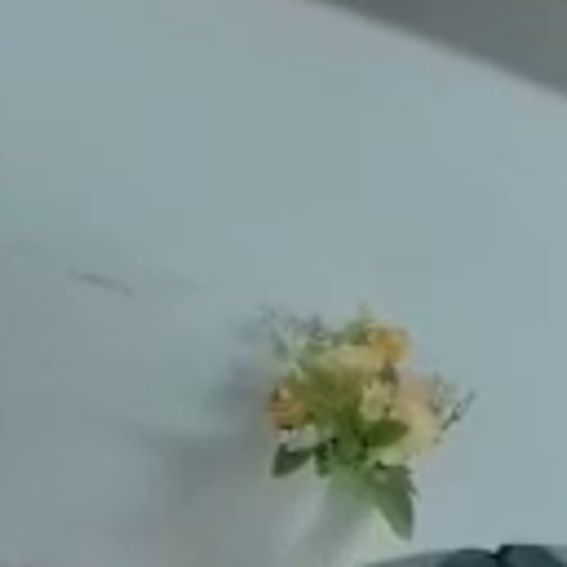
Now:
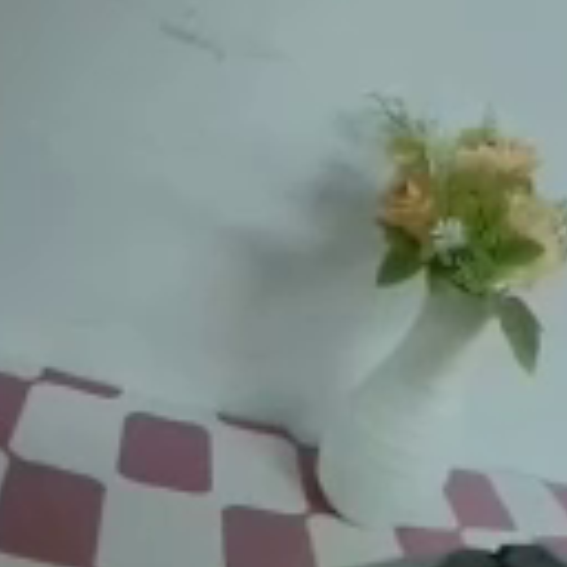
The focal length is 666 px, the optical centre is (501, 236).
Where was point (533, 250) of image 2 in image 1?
[400, 429]
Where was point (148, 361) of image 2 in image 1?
[103, 554]
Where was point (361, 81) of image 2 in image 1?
[252, 295]
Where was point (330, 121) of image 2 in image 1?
[230, 332]
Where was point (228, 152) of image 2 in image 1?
[146, 371]
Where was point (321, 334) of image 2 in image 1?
[254, 514]
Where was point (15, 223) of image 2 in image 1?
out of view
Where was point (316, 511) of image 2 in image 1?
out of view
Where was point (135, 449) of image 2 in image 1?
out of view
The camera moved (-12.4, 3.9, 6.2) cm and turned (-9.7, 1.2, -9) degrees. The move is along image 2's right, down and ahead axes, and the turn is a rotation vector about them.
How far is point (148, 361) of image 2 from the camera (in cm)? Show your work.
Match in image 1: (103, 554)
Lens distortion: too large to triangulate
Depth by eye ≈ 50.1 cm
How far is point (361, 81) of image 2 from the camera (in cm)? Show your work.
Match in image 1: (252, 295)
Lens distortion: too large to triangulate
Depth by eye ≈ 50.1 cm
